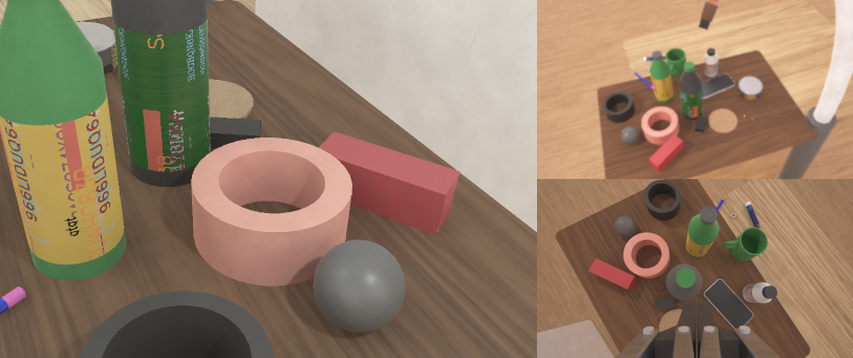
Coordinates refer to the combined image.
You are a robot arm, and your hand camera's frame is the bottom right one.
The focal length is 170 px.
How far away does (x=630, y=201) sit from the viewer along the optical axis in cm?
50.9

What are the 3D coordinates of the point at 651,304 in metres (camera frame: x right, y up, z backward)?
(-0.118, -0.098, -0.467)

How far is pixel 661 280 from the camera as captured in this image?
1.575 ft

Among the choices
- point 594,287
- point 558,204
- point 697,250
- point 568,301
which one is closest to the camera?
point 697,250

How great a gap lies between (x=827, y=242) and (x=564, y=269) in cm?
129.9

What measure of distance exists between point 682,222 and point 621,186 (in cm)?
88.1

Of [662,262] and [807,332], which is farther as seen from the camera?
[807,332]

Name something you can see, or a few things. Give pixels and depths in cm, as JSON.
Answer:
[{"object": "mug", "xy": [750, 243], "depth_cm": 52.0}, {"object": "phone", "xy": [728, 304], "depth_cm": 47.9}, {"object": "bottle", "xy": [684, 281], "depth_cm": 26.4}, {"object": "block", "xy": [664, 302], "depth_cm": 45.5}]

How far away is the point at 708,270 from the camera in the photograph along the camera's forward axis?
498mm

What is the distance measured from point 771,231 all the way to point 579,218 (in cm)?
113.2

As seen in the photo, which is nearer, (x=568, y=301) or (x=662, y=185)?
(x=662, y=185)

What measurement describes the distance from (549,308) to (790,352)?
3.966 ft

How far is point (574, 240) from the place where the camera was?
0.475 m

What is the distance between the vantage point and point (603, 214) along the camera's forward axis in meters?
0.495

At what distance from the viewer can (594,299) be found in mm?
455

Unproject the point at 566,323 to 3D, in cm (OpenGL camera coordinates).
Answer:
(-73.2, -31.3, -98.5)

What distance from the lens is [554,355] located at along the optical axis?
62.8 centimetres

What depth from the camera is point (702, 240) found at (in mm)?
355
